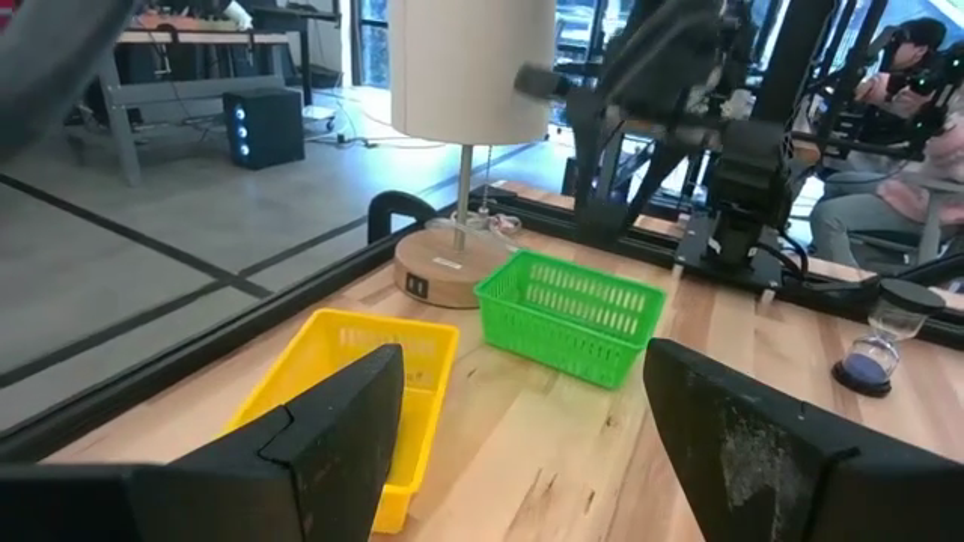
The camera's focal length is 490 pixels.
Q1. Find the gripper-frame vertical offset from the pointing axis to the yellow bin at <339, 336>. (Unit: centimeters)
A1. 11.6 cm down

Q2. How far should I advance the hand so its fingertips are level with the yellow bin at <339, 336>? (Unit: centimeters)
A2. about 23.8 cm

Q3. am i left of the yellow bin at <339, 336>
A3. no

